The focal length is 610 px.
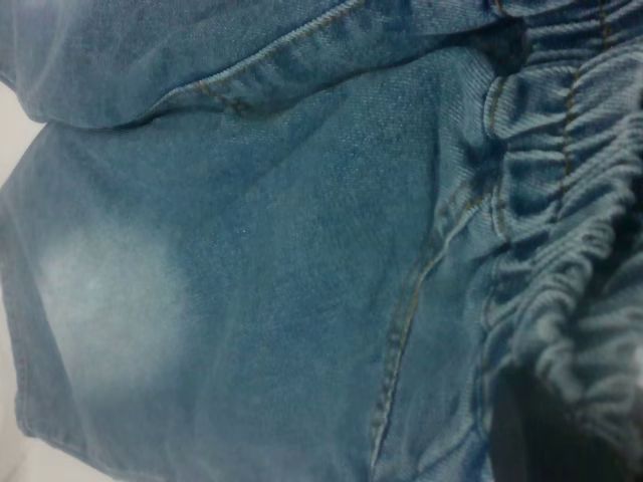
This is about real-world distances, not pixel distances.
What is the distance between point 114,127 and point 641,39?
0.275 metres

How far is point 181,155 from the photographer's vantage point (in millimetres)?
328

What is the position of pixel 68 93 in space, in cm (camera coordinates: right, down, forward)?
(-14.3, -8.8, 35.7)

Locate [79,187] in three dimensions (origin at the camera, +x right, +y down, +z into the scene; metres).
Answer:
(-0.150, -0.038, 0.390)

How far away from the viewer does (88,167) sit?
0.385 m

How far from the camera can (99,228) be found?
382 millimetres

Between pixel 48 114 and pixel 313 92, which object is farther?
pixel 48 114

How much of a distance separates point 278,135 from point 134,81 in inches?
3.68

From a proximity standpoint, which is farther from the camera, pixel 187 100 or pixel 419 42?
pixel 187 100

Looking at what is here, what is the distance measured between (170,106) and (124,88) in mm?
29

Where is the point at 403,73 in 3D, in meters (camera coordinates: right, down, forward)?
(0.032, -0.064, 0.227)

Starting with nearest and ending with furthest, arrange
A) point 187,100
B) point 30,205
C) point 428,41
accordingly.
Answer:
point 428,41, point 187,100, point 30,205

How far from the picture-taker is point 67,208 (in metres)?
0.399

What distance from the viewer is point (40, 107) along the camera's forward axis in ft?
1.270

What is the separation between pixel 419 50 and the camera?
222 mm

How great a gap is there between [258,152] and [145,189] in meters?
0.098

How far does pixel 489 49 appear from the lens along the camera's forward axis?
20.6 cm

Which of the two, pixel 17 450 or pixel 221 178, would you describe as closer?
pixel 221 178

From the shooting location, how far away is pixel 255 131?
286 mm

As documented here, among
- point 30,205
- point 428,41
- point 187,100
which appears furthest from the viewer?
point 30,205

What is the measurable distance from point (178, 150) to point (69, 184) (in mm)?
109

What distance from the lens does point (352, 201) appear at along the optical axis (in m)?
0.245

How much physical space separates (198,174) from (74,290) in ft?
0.462
